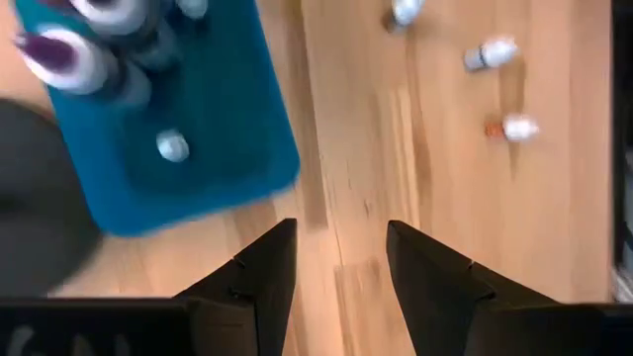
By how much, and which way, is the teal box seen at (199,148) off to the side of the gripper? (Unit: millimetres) Left by 106 millimetres
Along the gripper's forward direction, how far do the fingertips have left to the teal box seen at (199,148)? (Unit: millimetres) 152 millimetres
